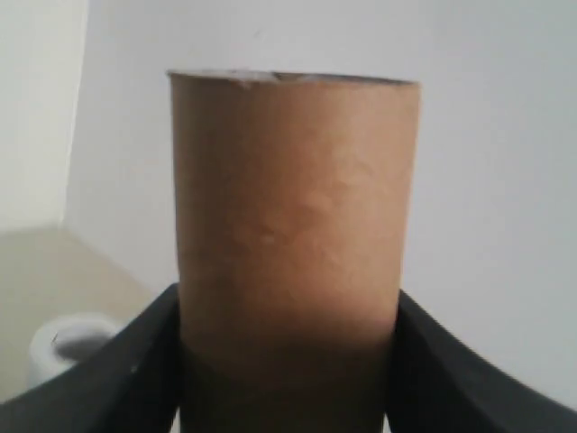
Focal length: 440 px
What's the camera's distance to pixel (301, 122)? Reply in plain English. Approximately 70 mm.
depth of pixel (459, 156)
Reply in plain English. 485 mm or so.
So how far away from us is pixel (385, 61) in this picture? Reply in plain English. Around 518 mm.
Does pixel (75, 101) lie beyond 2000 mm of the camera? No
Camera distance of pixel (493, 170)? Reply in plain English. About 469 mm.
